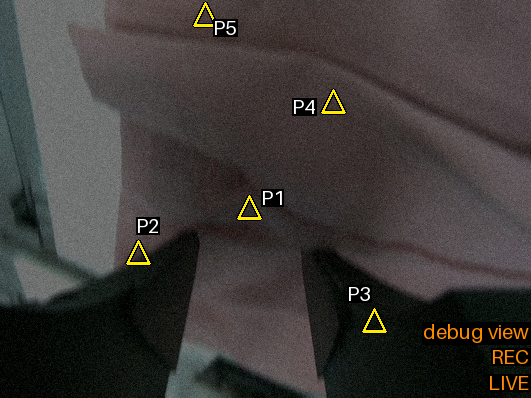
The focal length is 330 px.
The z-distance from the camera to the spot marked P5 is 9.7 cm.
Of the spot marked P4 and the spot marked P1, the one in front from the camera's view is the spot marked P4.
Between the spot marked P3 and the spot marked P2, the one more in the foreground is the spot marked P3.
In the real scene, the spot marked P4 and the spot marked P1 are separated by 5.7 cm, point to point.
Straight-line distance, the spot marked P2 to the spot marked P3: 15.7 cm.
